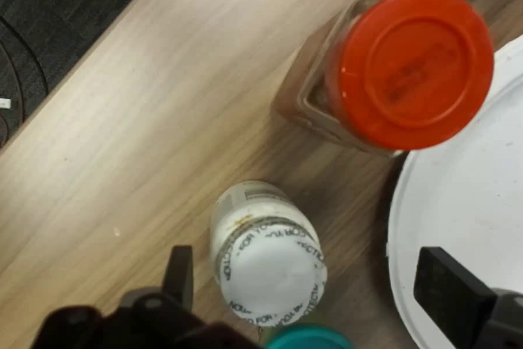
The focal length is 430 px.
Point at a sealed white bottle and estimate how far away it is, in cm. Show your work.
Pixel: (271, 273)
Edge pixels: (212, 266), (319, 239)
Apparent span = sqrt((319 - 212)^2 + (266 - 239)^2) = 110 px
Actual span ≈ 4.1 cm
Depth = focal length * actual span / apparent span = 430 * 4.1 / 110 = 16.0 cm
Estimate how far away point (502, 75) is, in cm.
19.9
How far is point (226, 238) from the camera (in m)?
0.161
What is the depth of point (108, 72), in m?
0.218
